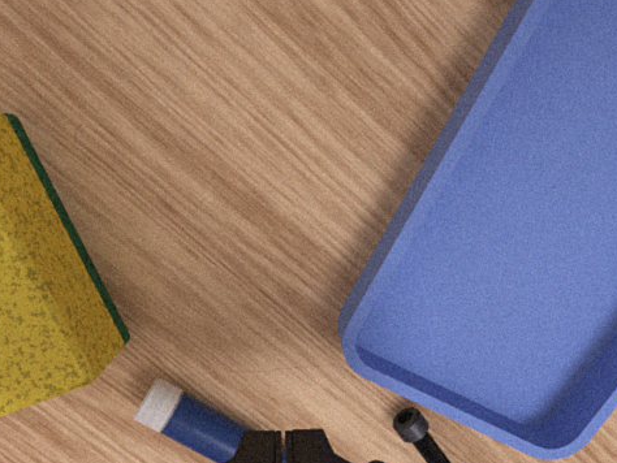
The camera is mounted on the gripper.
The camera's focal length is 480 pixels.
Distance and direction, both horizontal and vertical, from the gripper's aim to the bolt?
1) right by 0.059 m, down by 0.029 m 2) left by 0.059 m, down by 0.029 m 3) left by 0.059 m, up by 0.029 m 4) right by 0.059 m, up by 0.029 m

1

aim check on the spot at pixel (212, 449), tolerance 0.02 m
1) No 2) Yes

1

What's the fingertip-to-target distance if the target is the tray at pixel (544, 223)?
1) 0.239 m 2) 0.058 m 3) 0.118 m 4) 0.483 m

3

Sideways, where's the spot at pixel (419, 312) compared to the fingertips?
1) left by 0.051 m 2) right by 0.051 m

2

